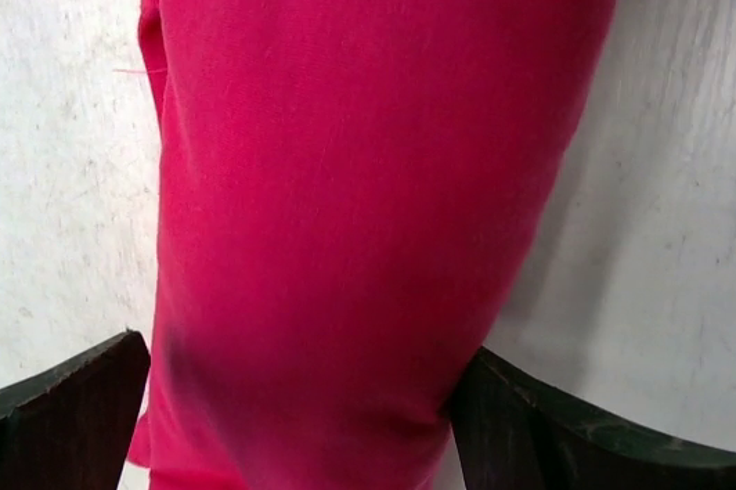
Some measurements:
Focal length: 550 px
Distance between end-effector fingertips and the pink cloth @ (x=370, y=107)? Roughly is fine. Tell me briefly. Distance from the fingertips to the pink cloth: 7 cm.
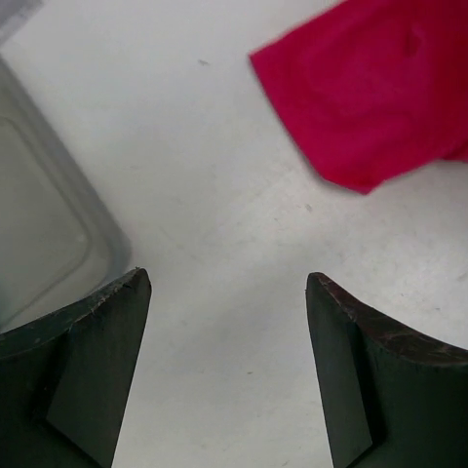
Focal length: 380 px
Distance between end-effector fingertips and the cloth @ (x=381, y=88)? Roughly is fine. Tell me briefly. Distance from the fingertips to the cloth @ (x=381, y=88): 29 cm.
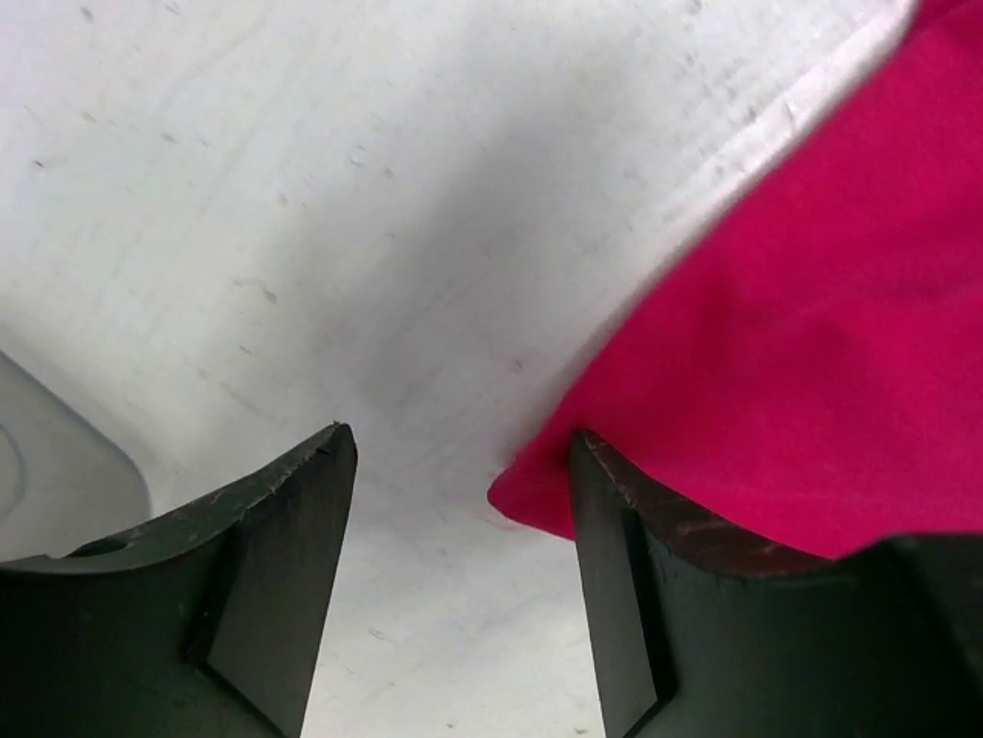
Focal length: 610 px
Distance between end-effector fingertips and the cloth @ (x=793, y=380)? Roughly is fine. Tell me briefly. Distance from the fingertips to the cloth: 8 cm.
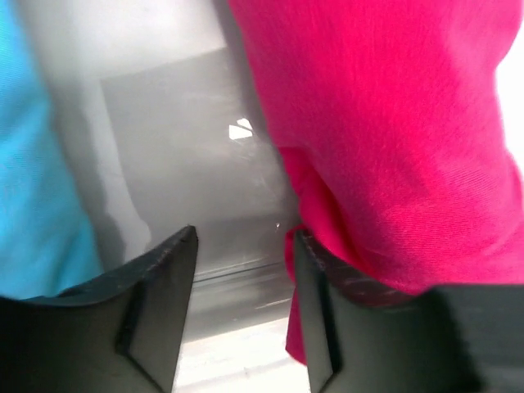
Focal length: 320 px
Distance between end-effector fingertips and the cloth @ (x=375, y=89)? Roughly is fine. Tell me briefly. Distance from the fingertips to the cloth @ (x=375, y=89): 8 cm.
